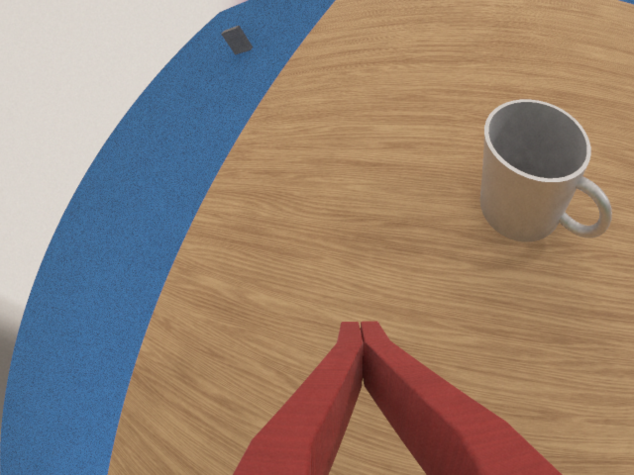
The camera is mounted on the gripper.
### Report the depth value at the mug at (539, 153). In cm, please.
21.6 cm

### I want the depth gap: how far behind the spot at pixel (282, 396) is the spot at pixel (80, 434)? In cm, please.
118.1 cm

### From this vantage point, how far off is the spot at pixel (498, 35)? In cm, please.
34.6 cm

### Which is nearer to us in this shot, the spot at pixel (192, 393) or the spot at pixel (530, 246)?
the spot at pixel (530, 246)

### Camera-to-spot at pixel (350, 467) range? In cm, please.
19.5 cm

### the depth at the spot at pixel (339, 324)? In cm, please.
25.6 cm

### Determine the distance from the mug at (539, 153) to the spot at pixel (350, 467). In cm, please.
30.7 cm

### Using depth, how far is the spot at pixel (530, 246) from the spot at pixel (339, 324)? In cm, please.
17.7 cm

